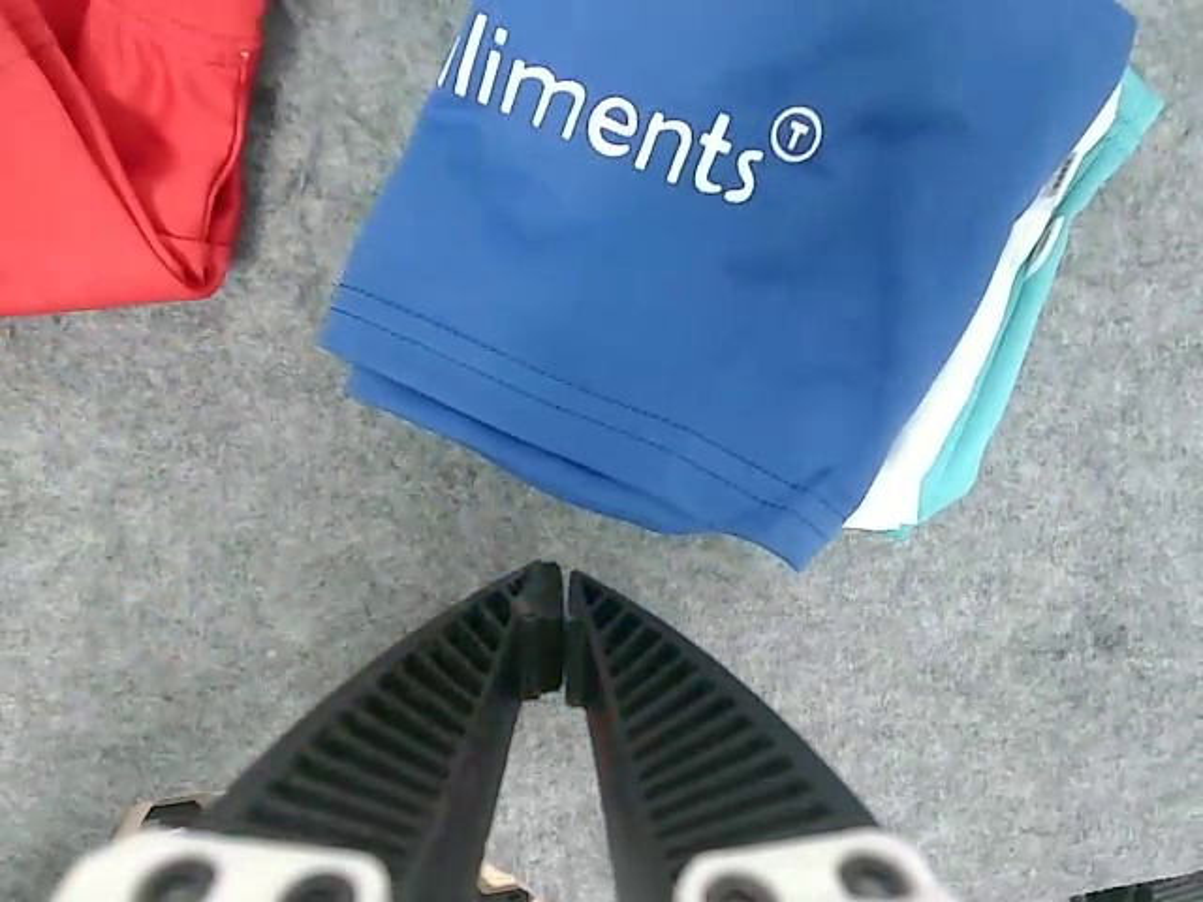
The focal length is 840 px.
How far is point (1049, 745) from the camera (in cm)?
30.6
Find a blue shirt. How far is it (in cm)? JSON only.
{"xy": [752, 282], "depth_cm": 20.7}
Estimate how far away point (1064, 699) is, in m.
0.30
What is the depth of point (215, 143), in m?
0.22
